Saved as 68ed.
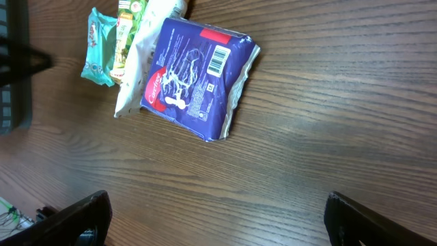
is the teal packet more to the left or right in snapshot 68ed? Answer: left
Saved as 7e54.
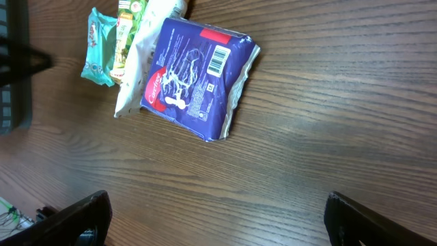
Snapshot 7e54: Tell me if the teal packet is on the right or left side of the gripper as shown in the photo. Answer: left
